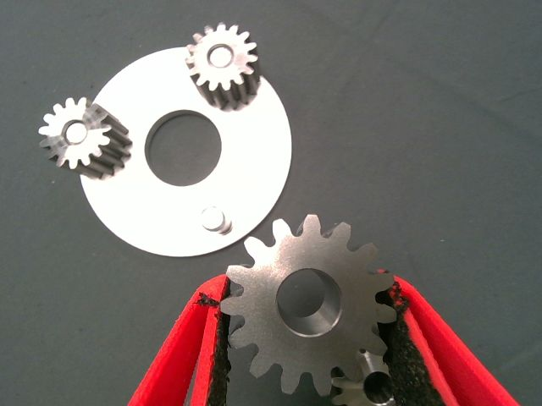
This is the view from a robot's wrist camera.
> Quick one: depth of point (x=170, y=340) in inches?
~2.7 inches
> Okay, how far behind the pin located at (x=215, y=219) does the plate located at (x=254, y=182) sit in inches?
~1.1 inches
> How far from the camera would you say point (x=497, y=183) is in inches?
~8.2 inches
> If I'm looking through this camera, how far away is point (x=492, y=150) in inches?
~8.4 inches
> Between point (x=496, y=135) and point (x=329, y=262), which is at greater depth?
point (x=496, y=135)
